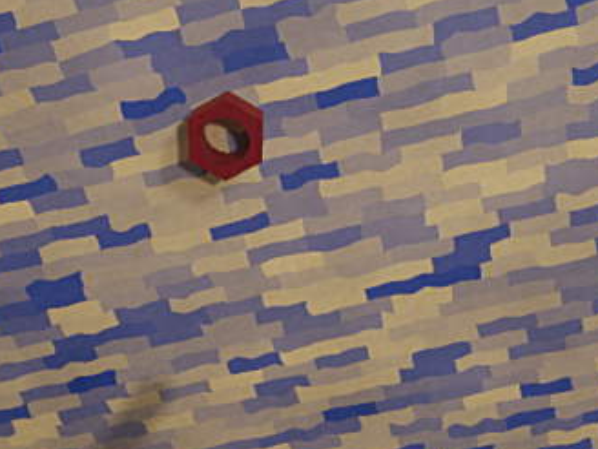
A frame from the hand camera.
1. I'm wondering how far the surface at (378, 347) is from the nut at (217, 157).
Approximately 131 mm.
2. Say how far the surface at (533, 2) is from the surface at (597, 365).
My estimate is 188 mm.
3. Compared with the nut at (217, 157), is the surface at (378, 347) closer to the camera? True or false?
false
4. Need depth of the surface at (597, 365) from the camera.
It's about 376 mm away.
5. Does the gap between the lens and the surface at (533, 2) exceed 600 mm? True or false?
false
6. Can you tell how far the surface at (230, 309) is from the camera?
Looks like 357 mm.
